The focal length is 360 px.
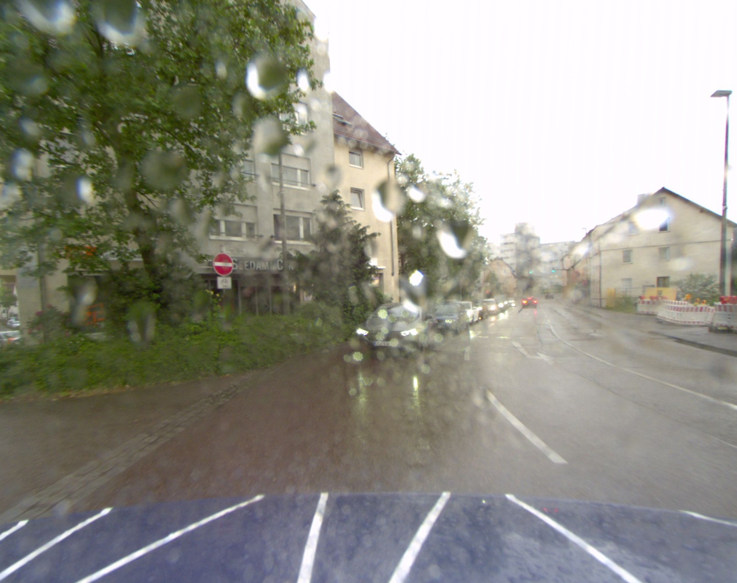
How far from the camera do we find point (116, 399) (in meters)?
6.35

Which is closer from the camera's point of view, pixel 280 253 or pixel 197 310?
pixel 197 310

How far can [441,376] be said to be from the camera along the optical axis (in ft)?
26.5

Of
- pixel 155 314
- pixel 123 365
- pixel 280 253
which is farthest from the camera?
pixel 280 253

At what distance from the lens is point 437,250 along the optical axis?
32.0 m

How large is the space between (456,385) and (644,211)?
4306 cm

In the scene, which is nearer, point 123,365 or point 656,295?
point 123,365

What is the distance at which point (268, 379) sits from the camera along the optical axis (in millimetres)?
7908

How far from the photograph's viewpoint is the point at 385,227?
24.7m

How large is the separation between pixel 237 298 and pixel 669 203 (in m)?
42.8

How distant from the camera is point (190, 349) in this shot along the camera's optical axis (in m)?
7.70

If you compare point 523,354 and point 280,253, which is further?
point 280,253

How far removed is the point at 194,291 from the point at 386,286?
54.2 ft

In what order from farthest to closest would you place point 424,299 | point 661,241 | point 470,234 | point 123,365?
point 661,241 > point 470,234 > point 424,299 > point 123,365

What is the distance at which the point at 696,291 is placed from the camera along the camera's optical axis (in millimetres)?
35932

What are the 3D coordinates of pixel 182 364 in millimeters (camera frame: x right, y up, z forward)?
(-4088, -1577, 7341)

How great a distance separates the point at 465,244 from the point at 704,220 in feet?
75.8

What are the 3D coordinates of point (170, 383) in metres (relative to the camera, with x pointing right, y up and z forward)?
(-4.18, -1.92, 7.01)

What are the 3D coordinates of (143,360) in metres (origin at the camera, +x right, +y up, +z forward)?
(-4.92, -1.48, 7.22)

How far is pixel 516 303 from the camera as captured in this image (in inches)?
2452

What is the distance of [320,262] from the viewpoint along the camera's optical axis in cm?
1451

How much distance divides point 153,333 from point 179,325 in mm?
662

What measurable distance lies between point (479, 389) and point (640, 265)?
42.2 metres
